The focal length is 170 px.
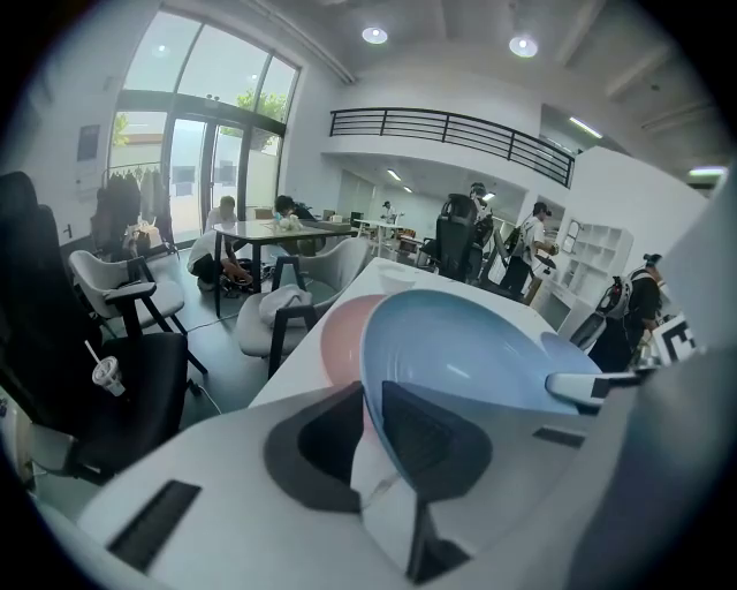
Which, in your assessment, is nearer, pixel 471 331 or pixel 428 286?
pixel 471 331

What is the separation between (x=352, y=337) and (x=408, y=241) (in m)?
4.277

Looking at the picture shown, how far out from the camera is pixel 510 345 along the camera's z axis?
0.147 meters

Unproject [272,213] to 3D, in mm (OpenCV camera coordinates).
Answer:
(-2130, -1868, 3325)

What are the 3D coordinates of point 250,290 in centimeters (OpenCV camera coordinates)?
(-119.7, -7.5, 155.9)

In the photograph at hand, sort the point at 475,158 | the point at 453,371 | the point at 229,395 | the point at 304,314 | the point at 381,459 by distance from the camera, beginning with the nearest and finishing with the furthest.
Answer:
the point at 381,459 → the point at 453,371 → the point at 304,314 → the point at 229,395 → the point at 475,158

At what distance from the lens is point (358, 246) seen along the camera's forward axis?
703mm

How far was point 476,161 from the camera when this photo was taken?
274.2 cm

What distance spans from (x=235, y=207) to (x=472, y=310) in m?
4.347

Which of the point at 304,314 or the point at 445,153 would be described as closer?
the point at 304,314

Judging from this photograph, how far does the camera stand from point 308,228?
1.124 meters

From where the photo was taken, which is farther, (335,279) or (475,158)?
(475,158)

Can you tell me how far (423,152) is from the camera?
10.148 ft

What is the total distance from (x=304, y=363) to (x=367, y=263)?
49.3 centimetres

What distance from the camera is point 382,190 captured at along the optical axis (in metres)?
5.927

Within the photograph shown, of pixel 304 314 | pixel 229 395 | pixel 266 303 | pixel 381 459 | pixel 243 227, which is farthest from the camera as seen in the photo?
pixel 243 227

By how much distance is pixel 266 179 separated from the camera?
10.468ft

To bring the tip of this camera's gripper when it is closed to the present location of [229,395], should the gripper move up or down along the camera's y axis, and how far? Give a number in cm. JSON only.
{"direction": "down", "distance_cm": 49.4}

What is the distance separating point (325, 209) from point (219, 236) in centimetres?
488.7

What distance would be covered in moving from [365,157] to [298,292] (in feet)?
17.694

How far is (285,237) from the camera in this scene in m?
0.838

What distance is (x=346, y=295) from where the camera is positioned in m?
0.348

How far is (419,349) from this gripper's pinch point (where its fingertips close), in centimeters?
5.4

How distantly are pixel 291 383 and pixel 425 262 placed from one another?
3.725 m

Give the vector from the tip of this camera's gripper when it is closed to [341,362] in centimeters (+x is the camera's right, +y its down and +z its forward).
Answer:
(-4.0, 2.1, 8.3)

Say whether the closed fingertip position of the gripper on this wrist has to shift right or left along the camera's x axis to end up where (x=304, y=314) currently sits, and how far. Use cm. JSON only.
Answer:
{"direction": "left", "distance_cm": 19.9}

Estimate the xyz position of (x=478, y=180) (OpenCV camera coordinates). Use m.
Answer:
(2.687, -2.906, 3.374)
